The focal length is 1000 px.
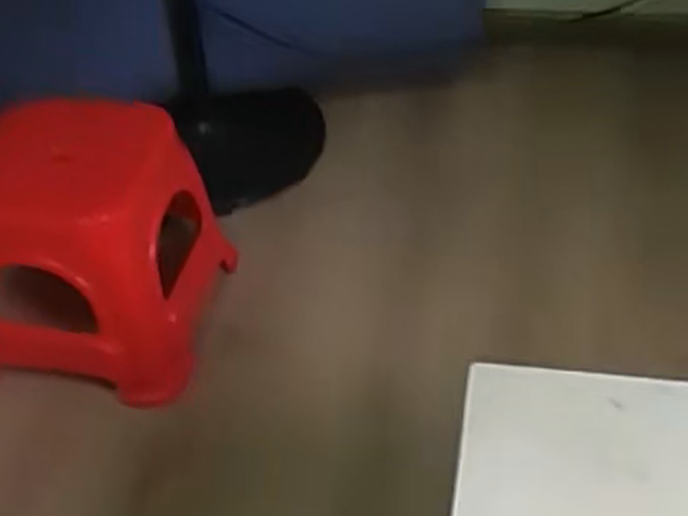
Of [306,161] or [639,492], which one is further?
[306,161]

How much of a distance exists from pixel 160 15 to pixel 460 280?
1.940ft

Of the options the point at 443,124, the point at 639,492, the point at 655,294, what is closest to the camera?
the point at 639,492

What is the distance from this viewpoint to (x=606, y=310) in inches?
54.72

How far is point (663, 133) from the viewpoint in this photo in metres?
1.503

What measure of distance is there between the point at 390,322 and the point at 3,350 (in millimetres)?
508

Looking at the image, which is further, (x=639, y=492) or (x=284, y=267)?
(x=284, y=267)

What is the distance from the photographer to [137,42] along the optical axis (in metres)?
1.530

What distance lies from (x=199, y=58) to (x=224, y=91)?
0.061 m

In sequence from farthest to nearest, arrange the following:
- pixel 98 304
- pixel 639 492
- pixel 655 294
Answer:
pixel 655 294 > pixel 98 304 > pixel 639 492

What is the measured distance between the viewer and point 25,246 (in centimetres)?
109.6

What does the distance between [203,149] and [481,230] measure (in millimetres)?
448

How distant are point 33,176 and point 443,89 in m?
0.689

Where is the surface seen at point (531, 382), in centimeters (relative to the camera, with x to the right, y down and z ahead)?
(12.4, 8.2, 66.1)

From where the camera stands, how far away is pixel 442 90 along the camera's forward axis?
1.549 meters

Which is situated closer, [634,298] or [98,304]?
[98,304]

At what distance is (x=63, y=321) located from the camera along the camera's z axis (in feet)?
3.710

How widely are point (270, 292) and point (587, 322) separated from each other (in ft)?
1.447

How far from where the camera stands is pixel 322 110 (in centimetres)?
152.8

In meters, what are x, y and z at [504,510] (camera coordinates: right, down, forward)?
(0.094, 0.149, 0.587)

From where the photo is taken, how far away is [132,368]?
3.795 ft

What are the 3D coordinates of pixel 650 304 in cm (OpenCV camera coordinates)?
(42.3, 6.4, 138.4)

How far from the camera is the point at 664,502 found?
1.896 feet
